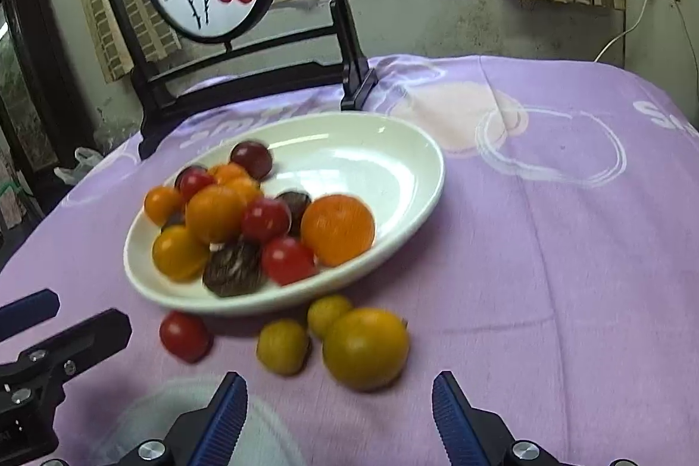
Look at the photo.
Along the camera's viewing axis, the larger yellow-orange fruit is 6.1 inches out.
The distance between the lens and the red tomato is 7.7 inches.
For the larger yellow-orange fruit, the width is 1.5 inches.
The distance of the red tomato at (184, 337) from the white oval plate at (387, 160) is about 8.3 inches.
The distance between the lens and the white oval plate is 11.6 inches.
